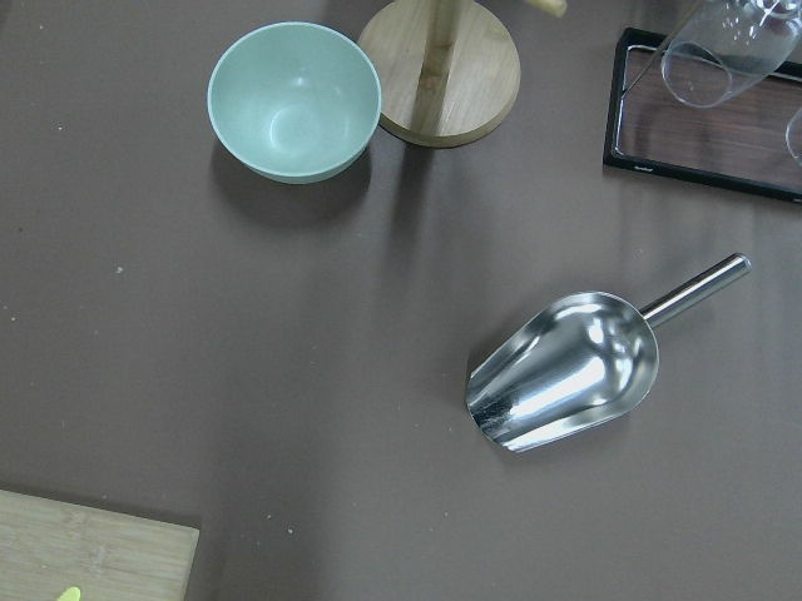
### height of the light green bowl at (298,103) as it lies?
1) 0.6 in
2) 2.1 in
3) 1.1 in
2) 2.1 in

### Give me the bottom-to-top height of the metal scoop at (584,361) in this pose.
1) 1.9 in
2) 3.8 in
1) 1.9 in

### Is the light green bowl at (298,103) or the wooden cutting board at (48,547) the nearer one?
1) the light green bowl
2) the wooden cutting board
2) the wooden cutting board

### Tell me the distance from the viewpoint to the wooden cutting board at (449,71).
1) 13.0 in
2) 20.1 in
2) 20.1 in

